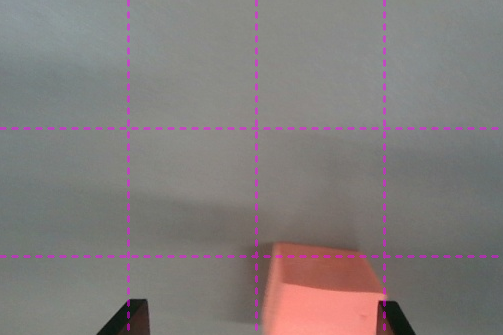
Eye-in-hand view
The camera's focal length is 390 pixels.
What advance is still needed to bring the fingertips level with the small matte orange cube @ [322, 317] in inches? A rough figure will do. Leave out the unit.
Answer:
2
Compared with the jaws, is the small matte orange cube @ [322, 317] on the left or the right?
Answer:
right
